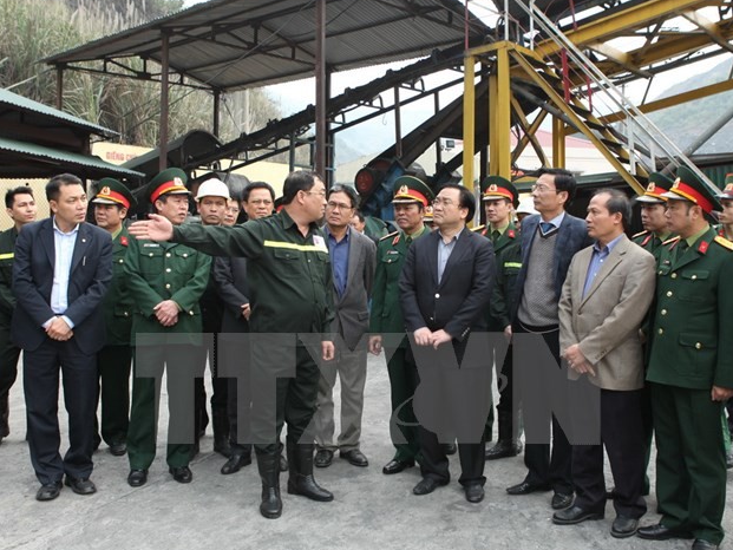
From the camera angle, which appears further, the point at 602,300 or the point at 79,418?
the point at 79,418

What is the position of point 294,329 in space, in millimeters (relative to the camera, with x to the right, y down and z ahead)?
(-406, 310, 3697)

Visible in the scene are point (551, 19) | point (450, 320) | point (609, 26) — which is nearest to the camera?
point (450, 320)

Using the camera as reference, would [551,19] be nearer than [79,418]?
No

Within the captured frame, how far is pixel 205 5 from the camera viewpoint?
10.4 m

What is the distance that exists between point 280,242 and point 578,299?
1674 millimetres

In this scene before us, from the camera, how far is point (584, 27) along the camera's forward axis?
9022mm

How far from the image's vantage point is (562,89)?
9.33 metres

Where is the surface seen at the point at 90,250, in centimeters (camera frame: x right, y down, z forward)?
(-170, -15, 403)

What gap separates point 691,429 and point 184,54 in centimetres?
1303

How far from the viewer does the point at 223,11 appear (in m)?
11.1

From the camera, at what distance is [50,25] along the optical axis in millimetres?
23434

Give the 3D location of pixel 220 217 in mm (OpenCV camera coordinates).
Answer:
(-1015, -397, 4551)

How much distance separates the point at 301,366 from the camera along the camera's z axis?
3.79m

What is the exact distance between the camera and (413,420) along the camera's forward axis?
430 cm

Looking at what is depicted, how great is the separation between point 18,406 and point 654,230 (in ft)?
17.8

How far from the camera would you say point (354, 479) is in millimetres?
4177

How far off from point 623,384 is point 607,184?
861cm

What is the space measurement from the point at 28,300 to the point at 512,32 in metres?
8.46

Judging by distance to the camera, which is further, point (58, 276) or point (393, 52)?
point (393, 52)

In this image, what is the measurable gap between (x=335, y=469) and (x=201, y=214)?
1.96 m

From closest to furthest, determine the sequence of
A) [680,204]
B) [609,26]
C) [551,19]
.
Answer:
[680,204] < [609,26] < [551,19]

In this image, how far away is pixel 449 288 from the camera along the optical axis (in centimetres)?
393
